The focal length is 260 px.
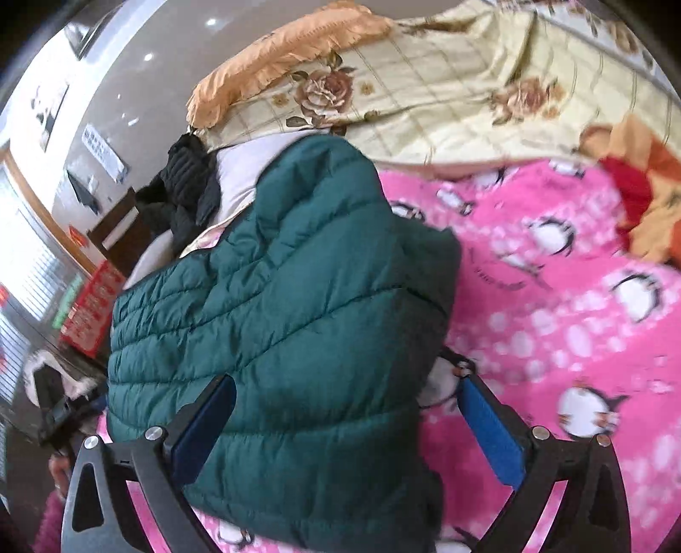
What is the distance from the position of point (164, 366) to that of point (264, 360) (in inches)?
4.65

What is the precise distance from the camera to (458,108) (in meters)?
0.500

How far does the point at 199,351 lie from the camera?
175 mm

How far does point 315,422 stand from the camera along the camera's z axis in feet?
0.363

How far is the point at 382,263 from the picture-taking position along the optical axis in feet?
0.385

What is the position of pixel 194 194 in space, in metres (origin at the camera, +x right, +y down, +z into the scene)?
(-0.477, -0.345, 0.695)

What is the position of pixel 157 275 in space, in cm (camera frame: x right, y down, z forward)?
(-20.7, -3.0, 23.9)

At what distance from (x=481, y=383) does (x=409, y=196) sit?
0.208 metres

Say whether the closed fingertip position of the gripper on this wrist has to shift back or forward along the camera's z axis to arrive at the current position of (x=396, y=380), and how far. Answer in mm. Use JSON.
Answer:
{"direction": "back", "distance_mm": 25}

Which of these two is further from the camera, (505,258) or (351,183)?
(505,258)

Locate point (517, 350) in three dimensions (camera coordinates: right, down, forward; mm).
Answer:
(116, 33, 145)

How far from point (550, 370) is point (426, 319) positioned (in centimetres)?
9.9

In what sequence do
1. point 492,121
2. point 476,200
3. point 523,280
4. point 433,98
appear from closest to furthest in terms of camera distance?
point 523,280 < point 476,200 < point 492,121 < point 433,98

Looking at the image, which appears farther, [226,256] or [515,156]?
[515,156]

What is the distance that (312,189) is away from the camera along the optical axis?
6.11 inches

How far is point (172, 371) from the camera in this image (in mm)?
179

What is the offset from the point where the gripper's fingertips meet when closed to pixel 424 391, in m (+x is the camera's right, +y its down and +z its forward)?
(0.056, 0.026, 0.040)

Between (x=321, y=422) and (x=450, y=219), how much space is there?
22.3cm

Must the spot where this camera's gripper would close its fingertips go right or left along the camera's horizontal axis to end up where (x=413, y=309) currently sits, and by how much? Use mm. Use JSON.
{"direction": "right", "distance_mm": 30}

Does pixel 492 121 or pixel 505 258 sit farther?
pixel 492 121

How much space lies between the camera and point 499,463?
0.065 meters

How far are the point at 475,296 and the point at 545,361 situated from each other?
0.227 feet

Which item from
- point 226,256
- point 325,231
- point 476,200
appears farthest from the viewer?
point 476,200

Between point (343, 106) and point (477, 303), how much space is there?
0.706m

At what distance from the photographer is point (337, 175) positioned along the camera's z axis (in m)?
0.146

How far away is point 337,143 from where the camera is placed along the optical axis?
157mm

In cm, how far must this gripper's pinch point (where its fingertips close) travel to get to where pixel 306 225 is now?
8.4
